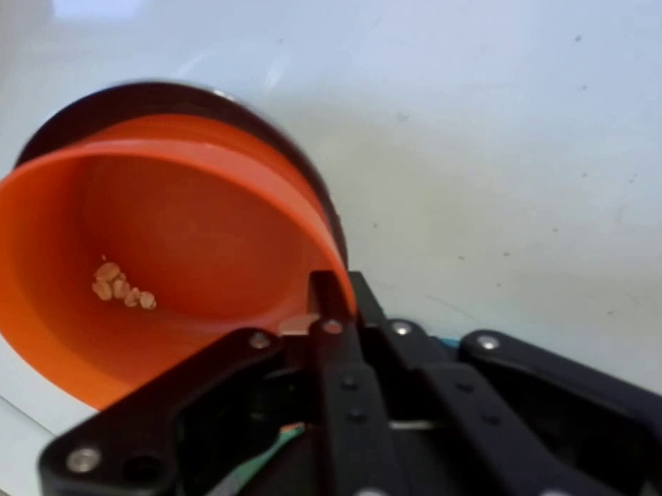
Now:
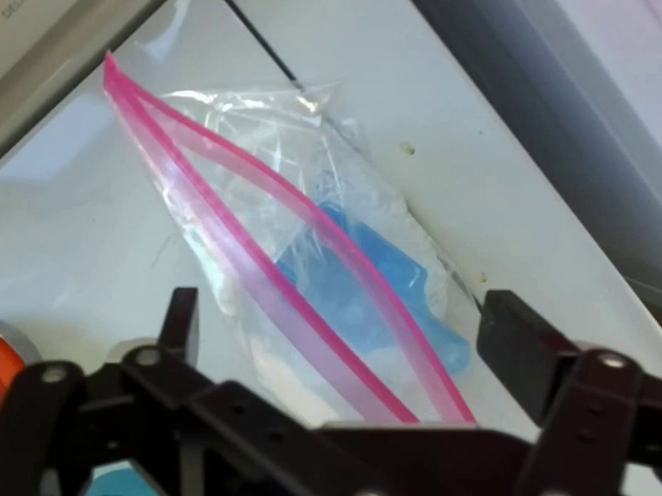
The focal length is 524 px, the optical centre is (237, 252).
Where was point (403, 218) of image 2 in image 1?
out of view
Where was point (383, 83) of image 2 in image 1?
out of view
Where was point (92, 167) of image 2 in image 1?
out of view
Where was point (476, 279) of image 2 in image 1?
out of view
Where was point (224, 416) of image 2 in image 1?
on the gripper
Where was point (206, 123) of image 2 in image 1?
out of view
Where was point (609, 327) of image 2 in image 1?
out of view
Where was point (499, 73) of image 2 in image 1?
out of view
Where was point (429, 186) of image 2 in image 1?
out of view
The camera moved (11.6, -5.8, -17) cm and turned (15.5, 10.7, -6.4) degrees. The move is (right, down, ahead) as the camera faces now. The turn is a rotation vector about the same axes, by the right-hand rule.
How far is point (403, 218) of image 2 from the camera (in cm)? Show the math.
Match in image 1: out of view, so can't triangulate
Depth ≈ 35.4 cm
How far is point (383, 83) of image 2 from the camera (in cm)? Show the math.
Match in image 1: out of view, so can't triangulate
Depth ≈ 34.3 cm
